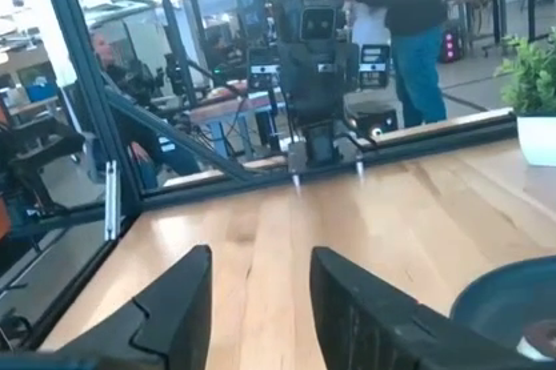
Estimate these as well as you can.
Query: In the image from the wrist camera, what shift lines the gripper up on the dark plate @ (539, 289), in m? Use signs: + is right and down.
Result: (0.234, 0.122)
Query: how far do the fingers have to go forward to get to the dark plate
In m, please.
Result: 0.190
